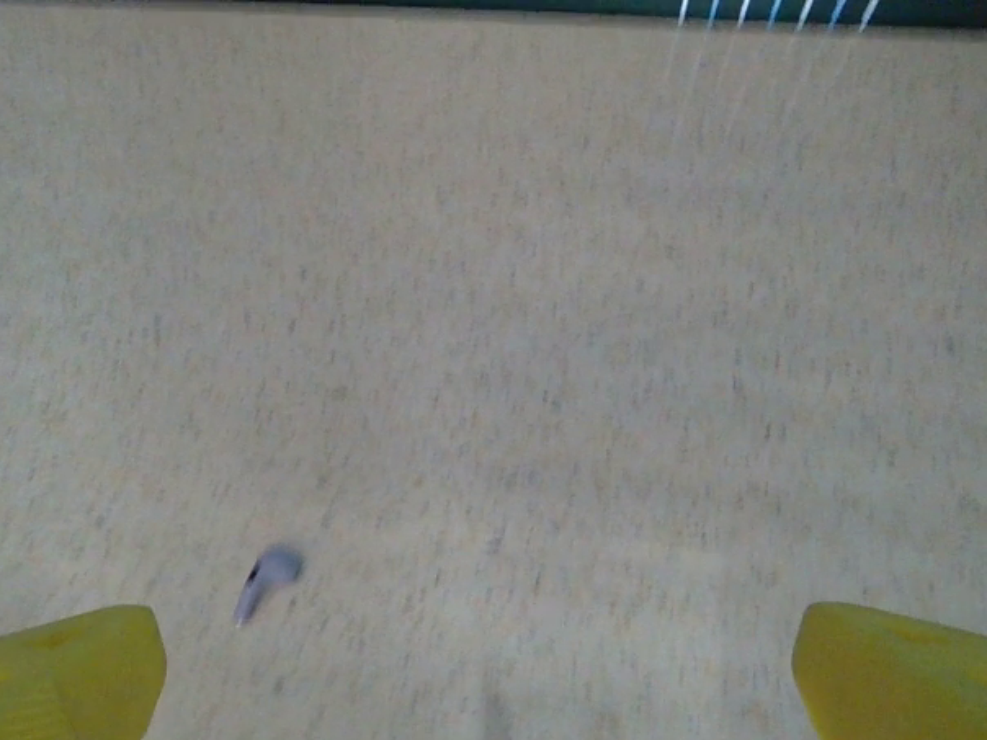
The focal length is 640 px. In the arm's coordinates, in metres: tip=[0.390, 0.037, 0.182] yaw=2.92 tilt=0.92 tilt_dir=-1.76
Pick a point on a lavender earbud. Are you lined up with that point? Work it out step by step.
Lavender earbud: at (268, 582)
Spot straight below the gripper: (493, 686)
Offset right in the picture ≈ -0.091 m
Offset up in the picture ≈ 0.039 m
Picture right, in the arm's axes = (cos(yaw), sin(yaw)) = (cos(2.92), sin(2.92)) = (-0.976, 0.220)
Picture up, in the arm's axes = (-sin(yaw), cos(yaw)) = (-0.220, -0.976)
Move = offset right · picture right + offset up · picture up = -0.091 · (-0.976, 0.220) + 0.039 · (-0.220, -0.976) = (0.080, -0.058) m
Target = tip + move = (0.390, 0.037) + (0.080, -0.058) = (0.470, -0.021) m
Distance to move = √(0.080² + (-0.058)²) = 0.099 m
Lined up (within 0.02 m)? 0.099 ≥ 0.02, so no
